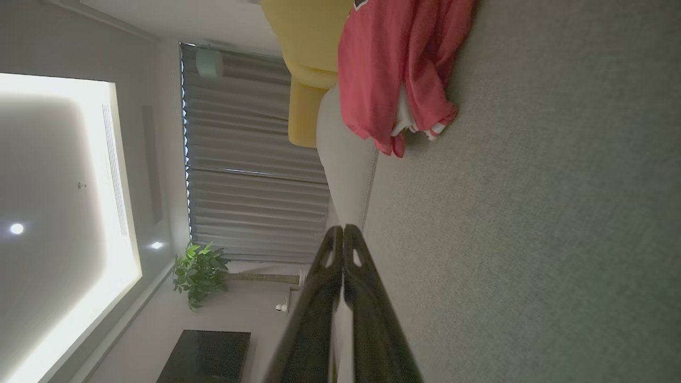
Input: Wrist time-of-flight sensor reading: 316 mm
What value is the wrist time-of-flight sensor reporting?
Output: The wrist time-of-flight sensor is reporting 316 mm.
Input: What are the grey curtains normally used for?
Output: They are used to cover a window and block out light.
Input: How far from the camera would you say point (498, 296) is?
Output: Approximately 0.5 feet.
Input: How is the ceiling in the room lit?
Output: Bright recessed strip lighting and small spotlights
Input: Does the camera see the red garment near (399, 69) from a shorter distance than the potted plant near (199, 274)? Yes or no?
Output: Yes.
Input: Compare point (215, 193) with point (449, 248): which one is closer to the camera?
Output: Point (449, 248).
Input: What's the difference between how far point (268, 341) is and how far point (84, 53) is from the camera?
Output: Approximately 2.5 feet.
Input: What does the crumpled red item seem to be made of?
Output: Soft fabric
